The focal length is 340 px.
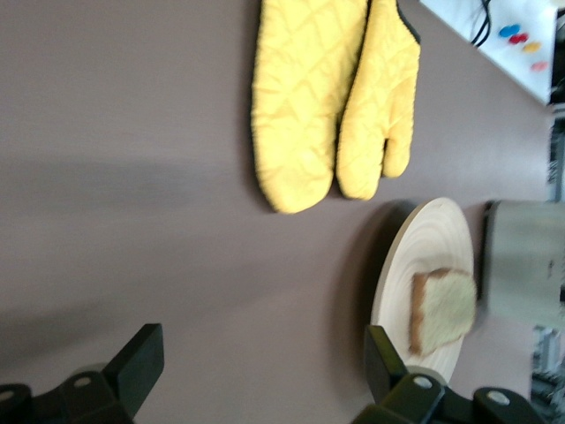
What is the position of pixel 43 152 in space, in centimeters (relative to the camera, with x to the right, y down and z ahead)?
(-12.6, -3.3, 17.7)

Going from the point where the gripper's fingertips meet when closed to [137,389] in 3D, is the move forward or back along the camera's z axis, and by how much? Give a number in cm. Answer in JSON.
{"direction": "back", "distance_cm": 3.9}

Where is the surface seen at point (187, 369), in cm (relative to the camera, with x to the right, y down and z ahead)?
(-7.1, 11.2, 24.7)

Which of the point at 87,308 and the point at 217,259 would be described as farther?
the point at 217,259

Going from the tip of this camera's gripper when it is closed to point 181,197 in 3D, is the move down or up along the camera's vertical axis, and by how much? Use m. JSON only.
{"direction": "up", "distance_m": 0.075}

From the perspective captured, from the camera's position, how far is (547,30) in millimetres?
1027

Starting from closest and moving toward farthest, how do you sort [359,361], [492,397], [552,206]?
[492,397] < [359,361] < [552,206]

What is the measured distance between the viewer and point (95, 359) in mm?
202

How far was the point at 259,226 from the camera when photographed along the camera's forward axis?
285mm

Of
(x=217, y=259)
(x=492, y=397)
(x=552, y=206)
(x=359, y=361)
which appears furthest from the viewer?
(x=552, y=206)

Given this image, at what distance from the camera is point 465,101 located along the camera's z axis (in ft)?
1.992

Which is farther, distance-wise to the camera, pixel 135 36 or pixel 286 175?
pixel 286 175

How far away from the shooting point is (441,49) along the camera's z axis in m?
0.519

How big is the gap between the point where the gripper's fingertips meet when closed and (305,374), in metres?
0.205

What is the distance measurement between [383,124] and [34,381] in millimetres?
367

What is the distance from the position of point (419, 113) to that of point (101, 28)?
41.4 cm

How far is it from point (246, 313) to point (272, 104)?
16.9cm

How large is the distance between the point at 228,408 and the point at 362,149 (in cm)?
25.5

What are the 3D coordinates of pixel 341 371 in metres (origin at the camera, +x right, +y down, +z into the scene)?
(0.063, 0.176, 0.386)

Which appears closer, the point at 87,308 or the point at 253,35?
the point at 87,308

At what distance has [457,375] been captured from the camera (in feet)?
2.226

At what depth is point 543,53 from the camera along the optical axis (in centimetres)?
102.6

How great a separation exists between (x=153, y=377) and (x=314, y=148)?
0.727 feet

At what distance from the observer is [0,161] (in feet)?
0.543

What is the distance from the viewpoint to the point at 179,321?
0.240m

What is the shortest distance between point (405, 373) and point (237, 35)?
24.8 cm

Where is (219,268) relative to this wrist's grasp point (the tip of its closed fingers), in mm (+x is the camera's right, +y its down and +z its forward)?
(-40, -22, 96)
